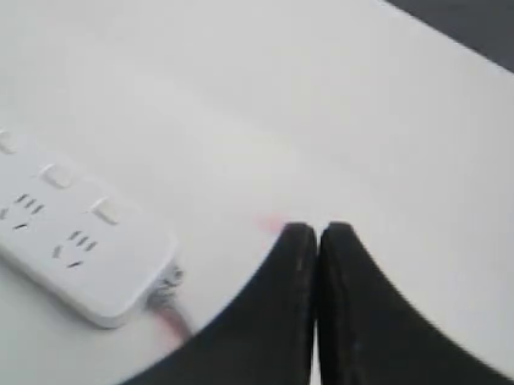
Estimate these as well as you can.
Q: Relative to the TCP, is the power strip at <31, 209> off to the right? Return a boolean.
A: false
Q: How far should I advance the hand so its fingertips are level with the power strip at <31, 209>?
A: 23.9 centimetres
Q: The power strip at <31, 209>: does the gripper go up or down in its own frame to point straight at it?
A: down
